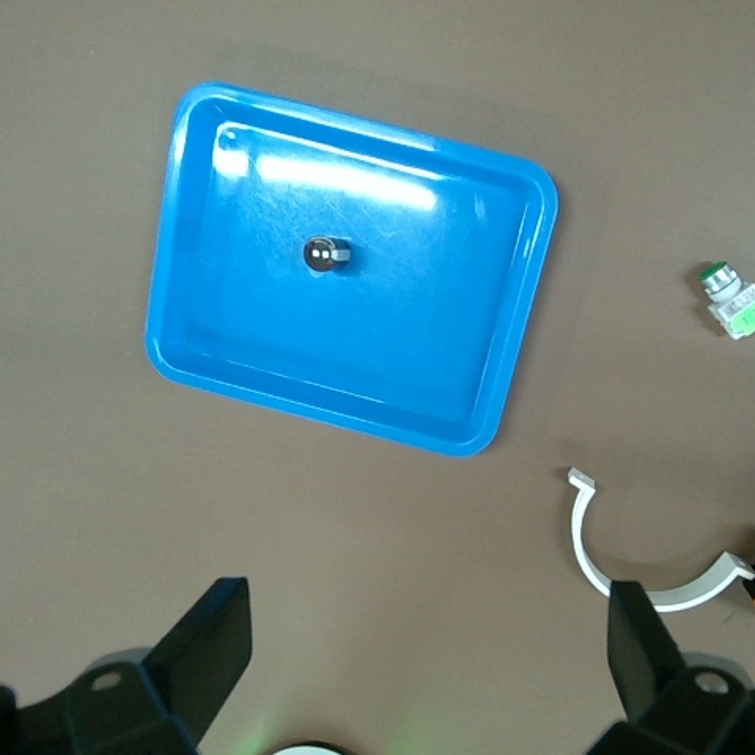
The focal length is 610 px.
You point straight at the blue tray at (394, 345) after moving 59 mm to the left and 63 mm up.
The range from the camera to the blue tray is 568 mm.
